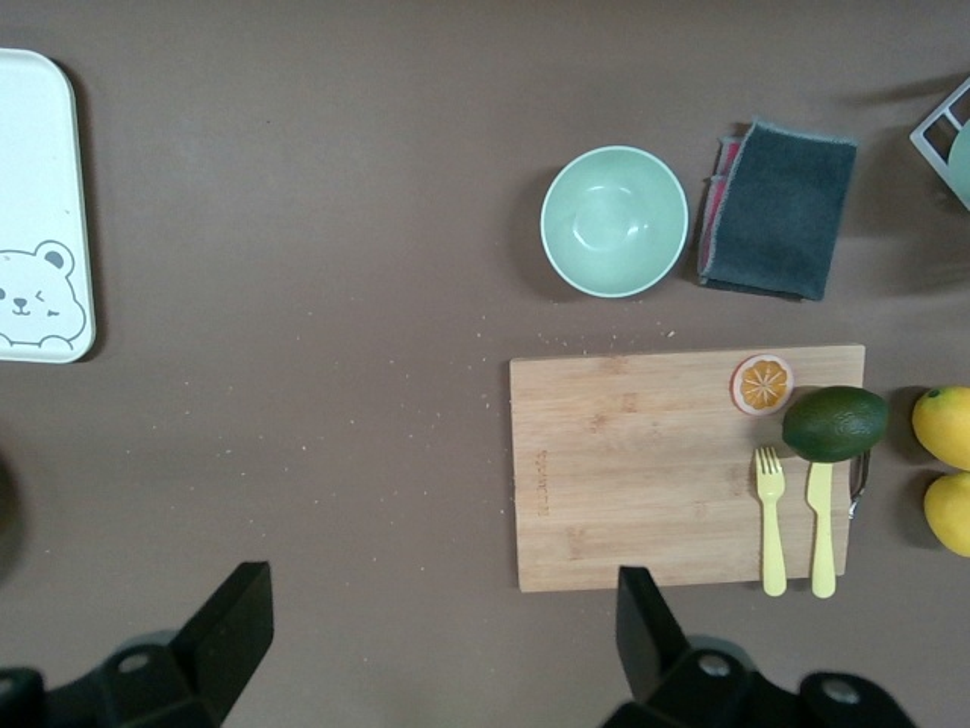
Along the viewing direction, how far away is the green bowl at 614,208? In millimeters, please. 505mm
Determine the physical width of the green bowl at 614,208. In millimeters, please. 117mm
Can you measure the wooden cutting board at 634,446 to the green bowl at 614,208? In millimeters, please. 219mm
